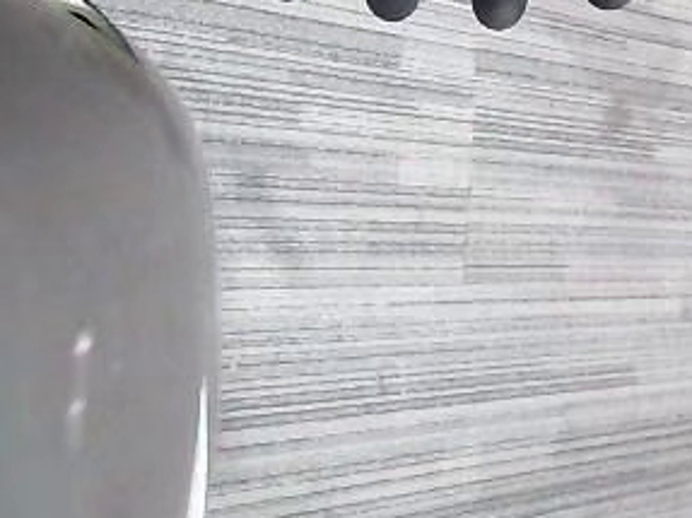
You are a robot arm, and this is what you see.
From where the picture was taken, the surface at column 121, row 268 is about 16.9 centimetres away.
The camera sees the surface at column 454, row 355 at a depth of 68.7 centimetres.
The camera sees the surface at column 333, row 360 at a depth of 64.7 centimetres.
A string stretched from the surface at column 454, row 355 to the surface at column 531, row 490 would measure 16.4 centimetres.
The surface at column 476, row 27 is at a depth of 66.4 centimetres.
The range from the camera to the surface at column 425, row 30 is 64.8 centimetres.
